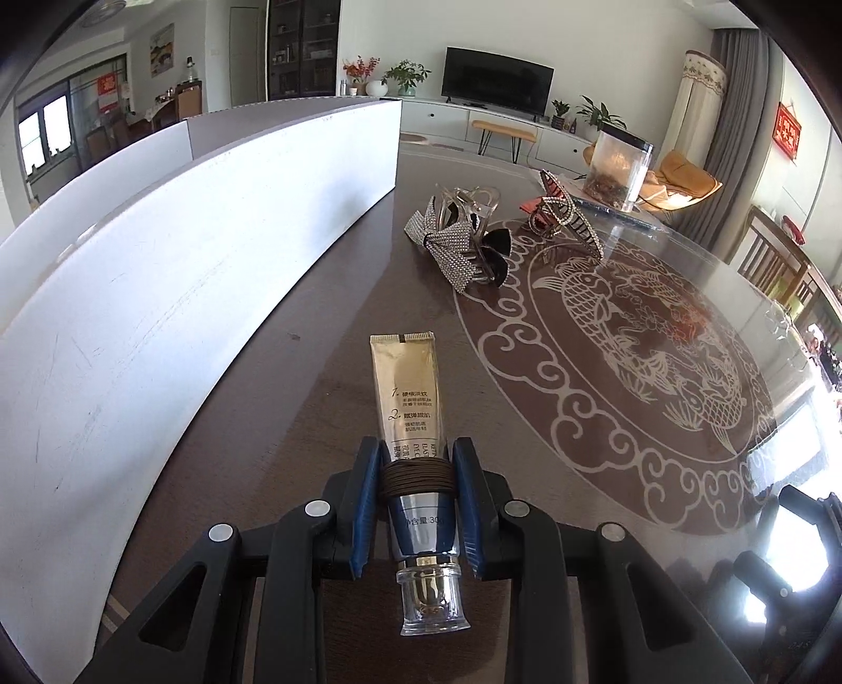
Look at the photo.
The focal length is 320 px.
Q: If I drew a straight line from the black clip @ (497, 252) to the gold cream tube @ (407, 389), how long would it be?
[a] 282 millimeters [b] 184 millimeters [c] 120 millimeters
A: [c] 120 millimeters
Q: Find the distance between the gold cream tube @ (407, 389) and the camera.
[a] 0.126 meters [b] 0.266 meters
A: [a] 0.126 meters
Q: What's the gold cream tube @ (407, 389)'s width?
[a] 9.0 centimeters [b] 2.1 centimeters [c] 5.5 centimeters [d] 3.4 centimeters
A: [b] 2.1 centimeters
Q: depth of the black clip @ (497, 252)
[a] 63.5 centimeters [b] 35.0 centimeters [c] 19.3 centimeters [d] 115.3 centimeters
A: [c] 19.3 centimeters
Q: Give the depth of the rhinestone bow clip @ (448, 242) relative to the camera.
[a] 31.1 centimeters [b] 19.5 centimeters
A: [b] 19.5 centimeters
